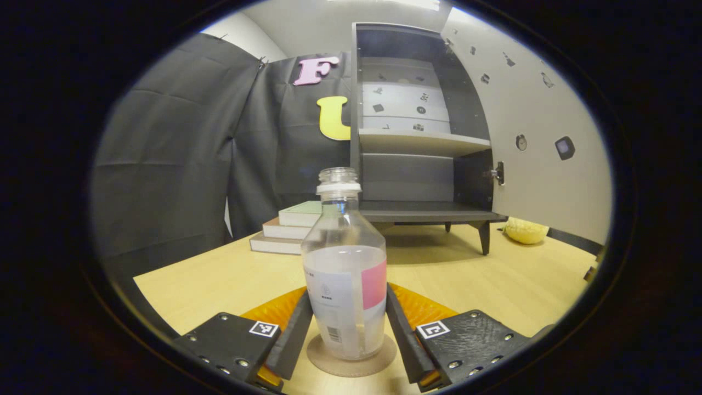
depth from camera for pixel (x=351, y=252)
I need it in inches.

Roughly 3.9 inches.

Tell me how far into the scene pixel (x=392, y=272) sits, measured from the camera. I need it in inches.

About 14.1 inches from the camera.

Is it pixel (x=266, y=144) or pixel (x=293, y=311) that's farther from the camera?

I think pixel (x=266, y=144).

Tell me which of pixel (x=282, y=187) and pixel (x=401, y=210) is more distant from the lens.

The farther one is pixel (x=282, y=187).

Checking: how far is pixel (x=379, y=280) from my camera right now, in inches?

4.1 inches from the camera.

